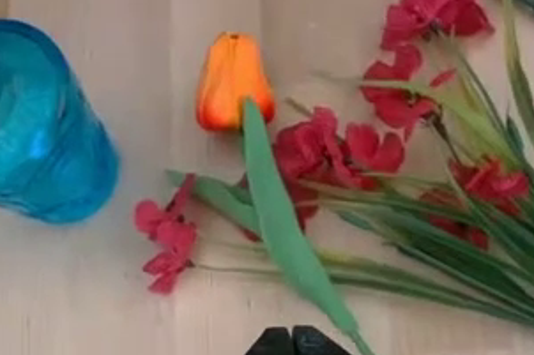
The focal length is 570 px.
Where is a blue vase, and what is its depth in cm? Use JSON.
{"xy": [2, 119], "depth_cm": 20.4}
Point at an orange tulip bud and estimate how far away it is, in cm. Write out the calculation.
Pixel: (232, 83)
Edge pixels: (236, 32), (236, 131)
Apparent span = 131 − 32 = 99 px
Actual span ≈ 4.3 cm
Distance from the camera = focal length × actual span / apparent span = 570 × 4.3 / 99 = 24.8 cm
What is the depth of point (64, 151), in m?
0.223
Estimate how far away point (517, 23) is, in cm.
26.5
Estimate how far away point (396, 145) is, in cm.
23.6
